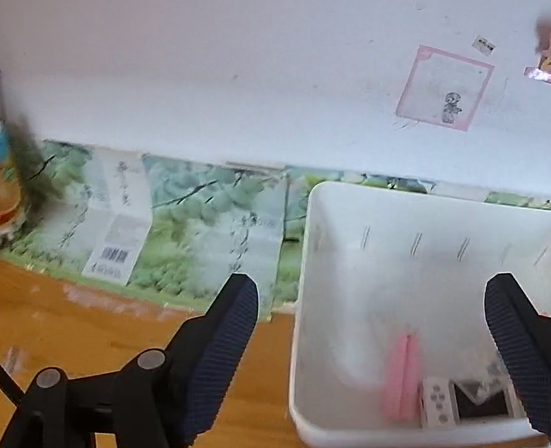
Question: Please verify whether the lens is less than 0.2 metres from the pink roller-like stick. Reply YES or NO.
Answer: NO

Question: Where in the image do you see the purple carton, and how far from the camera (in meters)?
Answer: This photo doesn't show any purple carton.

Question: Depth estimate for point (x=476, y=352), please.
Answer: ~0.334 metres

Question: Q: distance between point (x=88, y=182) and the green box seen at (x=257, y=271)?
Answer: No green box in view, so I can't say.

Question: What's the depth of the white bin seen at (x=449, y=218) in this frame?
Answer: ~0.385 metres

